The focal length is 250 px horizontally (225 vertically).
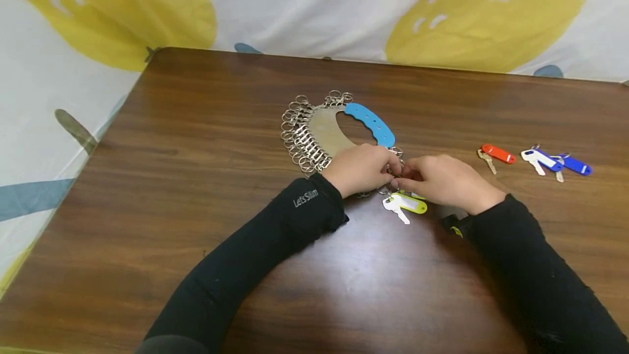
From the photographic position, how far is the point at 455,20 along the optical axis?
435mm

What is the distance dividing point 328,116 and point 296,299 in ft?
1.085

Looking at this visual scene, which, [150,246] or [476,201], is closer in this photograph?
[476,201]

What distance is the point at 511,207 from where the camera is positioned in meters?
0.289

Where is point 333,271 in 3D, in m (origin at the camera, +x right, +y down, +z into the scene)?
(0.020, 0.140, 0.344)

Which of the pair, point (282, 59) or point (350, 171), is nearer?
point (350, 171)

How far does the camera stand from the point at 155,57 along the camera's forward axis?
54.4 centimetres

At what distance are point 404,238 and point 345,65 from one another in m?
0.408

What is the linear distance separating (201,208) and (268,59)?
37.5 centimetres

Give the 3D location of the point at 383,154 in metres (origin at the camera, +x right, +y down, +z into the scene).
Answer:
(0.087, -0.035, 0.337)

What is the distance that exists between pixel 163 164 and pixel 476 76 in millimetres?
644

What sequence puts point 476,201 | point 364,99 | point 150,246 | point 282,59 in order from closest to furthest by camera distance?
1. point 476,201
2. point 150,246
3. point 364,99
4. point 282,59

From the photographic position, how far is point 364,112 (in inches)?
18.54

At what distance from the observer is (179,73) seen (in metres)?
0.523

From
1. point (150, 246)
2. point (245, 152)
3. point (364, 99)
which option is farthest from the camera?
point (364, 99)

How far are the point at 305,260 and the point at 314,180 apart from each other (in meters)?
0.130

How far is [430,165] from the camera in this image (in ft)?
1.113

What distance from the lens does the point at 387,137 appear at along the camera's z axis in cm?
44.2

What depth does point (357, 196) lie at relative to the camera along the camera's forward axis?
0.395m

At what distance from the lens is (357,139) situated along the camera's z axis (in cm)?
44.5

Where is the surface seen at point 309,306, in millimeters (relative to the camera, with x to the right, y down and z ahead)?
(-12, 182, 324)

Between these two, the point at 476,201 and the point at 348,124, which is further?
the point at 348,124

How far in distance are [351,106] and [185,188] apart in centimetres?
32.9
